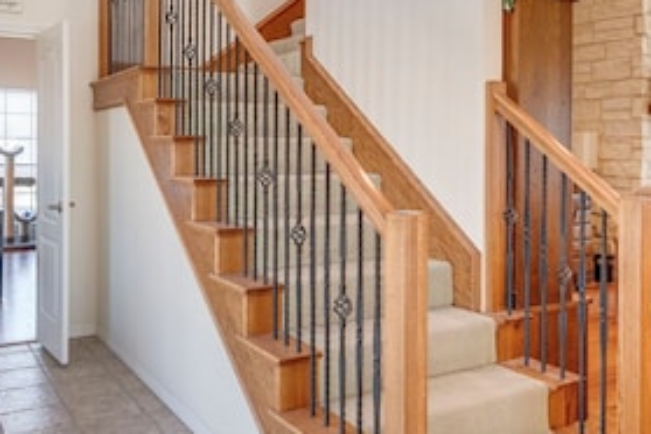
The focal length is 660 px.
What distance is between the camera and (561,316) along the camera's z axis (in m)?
2.79

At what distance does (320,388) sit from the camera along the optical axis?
2514 mm

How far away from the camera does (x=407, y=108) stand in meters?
3.39

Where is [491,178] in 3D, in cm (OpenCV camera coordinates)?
(72, -19, 301)

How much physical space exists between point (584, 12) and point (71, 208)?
581 cm

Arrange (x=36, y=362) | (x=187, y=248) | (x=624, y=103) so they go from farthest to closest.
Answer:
(x=624, y=103) → (x=36, y=362) → (x=187, y=248)

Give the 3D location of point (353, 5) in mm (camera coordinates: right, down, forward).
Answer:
(151, -1218, 3704)

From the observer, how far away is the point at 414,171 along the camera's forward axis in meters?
3.38

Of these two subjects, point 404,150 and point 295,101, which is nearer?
point 295,101

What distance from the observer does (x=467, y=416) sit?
2546 mm

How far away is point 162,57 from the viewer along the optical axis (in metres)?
3.49

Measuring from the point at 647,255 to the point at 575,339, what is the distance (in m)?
1.07

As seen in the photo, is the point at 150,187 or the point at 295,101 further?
the point at 150,187

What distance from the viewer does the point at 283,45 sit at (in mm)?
4306

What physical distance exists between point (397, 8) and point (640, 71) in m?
4.43

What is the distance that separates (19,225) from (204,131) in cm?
628

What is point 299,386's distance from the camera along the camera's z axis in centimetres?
243

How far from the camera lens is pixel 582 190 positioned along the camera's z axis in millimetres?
2623

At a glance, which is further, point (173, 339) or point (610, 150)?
point (610, 150)

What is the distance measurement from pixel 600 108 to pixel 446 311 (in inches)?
195

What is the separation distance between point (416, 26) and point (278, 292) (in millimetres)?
1550

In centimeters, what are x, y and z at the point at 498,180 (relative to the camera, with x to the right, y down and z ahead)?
(75, -18, 301)

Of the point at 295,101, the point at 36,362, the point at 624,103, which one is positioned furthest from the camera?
the point at 624,103
